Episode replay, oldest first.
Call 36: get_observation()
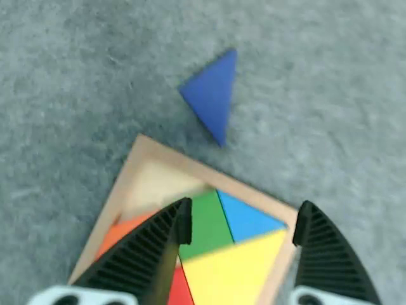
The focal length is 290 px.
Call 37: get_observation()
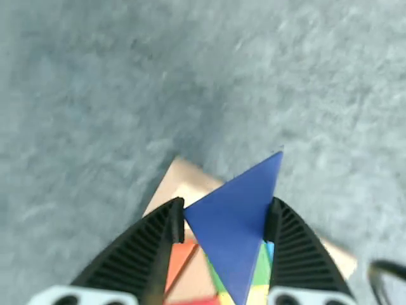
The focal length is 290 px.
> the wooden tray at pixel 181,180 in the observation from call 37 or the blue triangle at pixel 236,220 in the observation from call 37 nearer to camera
the blue triangle
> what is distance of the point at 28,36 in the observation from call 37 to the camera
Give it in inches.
roughly 6.5 inches
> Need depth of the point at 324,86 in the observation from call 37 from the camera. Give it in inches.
roughly 6.2 inches
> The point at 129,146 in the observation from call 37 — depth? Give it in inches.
roughly 6.7 inches
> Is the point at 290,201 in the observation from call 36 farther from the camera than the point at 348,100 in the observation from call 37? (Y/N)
Y
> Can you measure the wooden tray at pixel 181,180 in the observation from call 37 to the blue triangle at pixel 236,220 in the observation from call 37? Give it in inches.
roughly 2.2 inches
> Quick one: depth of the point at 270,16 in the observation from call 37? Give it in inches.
roughly 6.0 inches
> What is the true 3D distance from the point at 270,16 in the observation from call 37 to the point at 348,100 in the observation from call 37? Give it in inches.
roughly 2.5 inches
